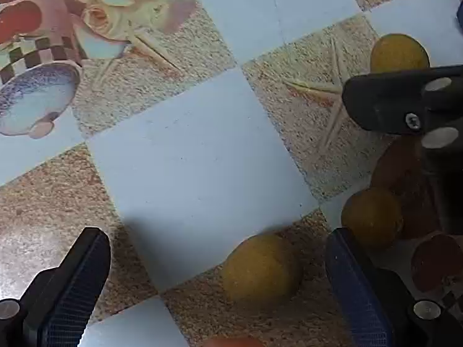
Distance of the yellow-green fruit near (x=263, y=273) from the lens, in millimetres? 107 mm
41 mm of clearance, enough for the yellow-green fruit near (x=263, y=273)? yes
